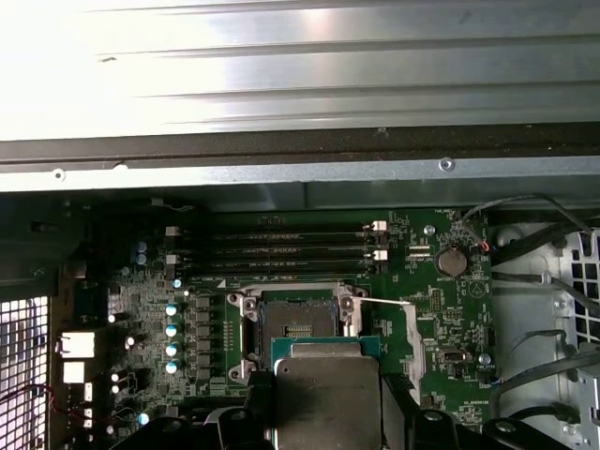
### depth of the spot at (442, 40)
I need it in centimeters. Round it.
Looks like 31 centimeters.

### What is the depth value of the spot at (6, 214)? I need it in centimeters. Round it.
Roughly 18 centimeters.

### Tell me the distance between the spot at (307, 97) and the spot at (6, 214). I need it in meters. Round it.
Looks like 0.22 meters.

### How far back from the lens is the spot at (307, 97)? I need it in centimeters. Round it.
That's 31 centimeters.

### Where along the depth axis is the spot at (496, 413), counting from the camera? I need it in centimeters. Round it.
That's 26 centimeters.

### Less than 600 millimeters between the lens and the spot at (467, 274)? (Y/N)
Y.

